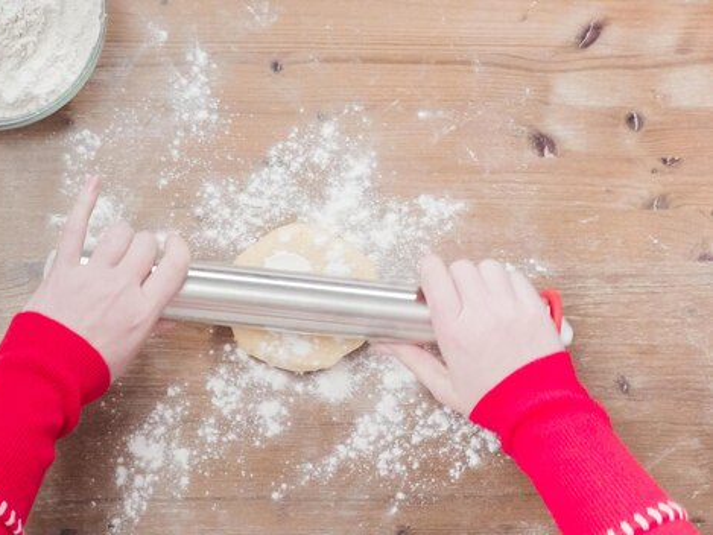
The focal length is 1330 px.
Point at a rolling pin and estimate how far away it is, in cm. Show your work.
Location: (310, 303)
Endpoints: (82, 262), (570, 330)
Size in the image = sqrt((570 - 82)^2 + (330 - 262)^2) = 493 px
Physical size ≈ 39.2 cm
Depth = focal length * physical size / size in the image = 1330 * 39.2 / 493 = 105.8 cm
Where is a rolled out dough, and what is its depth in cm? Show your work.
Location: (307, 262)
Endpoints: (289, 370), (313, 227)
Size in the image = sqrt((313 - 289)^2 + (370 - 227)^2) = 145 px
Physical size ≈ 12.1 cm
Depth = focal length * physical size / size in the image = 1330 * 12.1 / 145 = 111.0 cm
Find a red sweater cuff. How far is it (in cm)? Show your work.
Location: (534, 397)
Endpoints: (472, 420), (579, 382)
Size in the image = sqrt((579 - 472)^2 + (420 - 382)^2) = 114 px
Physical size ≈ 8.8 cm
Depth = focal length * physical size / size in the image = 1330 * 8.8 / 114 = 102.7 cm
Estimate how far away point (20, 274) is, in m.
1.12
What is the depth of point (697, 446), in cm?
110.5
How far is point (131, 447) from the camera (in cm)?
110.8
